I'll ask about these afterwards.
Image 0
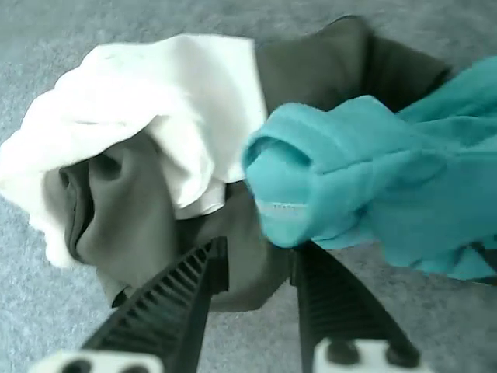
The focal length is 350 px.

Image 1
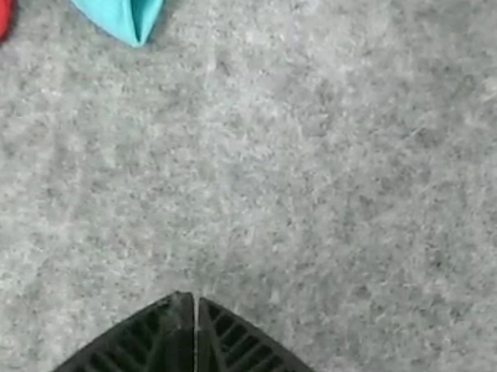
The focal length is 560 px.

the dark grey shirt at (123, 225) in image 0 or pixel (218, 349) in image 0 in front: The dark grey shirt at (123, 225) in image 0.
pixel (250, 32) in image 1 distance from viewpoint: 5.8 in.
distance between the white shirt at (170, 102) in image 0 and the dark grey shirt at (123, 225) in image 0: 2.8 in.
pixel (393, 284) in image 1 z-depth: 5.5 in.
